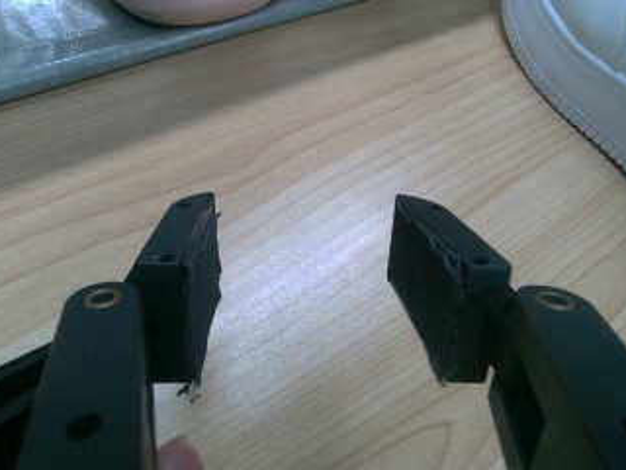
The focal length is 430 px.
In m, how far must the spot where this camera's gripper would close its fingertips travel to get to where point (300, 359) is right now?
0.050

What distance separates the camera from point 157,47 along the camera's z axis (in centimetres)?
19.7

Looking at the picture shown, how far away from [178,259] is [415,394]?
104 millimetres

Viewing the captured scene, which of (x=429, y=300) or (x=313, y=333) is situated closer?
(x=429, y=300)

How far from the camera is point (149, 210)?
158mm

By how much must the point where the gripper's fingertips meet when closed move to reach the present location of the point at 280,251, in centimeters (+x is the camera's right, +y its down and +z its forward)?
(-1.3, 0.4, 5.0)

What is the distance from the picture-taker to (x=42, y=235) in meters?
0.143

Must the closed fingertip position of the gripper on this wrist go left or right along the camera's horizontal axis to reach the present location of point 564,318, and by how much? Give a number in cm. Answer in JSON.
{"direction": "right", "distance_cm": 4.0}

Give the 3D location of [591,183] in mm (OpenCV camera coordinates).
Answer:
(138, -26, 222)

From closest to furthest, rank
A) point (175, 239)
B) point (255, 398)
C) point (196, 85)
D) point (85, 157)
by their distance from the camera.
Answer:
point (175, 239), point (255, 398), point (85, 157), point (196, 85)

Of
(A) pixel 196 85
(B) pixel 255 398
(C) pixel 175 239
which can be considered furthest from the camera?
(A) pixel 196 85

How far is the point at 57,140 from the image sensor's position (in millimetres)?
165

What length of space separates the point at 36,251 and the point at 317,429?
0.112 metres

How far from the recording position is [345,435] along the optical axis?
0.437 feet

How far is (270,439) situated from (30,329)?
83 mm

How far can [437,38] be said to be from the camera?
10.32 inches

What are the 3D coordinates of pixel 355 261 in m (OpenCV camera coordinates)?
(0.016, 0.010, 0.167)

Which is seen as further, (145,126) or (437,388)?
(145,126)

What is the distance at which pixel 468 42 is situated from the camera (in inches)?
10.50

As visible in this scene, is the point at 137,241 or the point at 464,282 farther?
the point at 137,241

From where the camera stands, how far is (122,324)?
65 millimetres

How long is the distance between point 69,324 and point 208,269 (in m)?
0.032

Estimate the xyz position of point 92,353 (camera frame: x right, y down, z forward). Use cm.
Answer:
(-3.2, 1.7, 5.9)

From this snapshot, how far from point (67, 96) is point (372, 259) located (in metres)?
0.148

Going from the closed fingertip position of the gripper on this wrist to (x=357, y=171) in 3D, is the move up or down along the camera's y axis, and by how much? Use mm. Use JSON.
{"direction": "up", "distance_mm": 30}

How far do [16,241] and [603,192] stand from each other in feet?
0.853

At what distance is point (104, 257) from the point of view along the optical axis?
14.5 cm
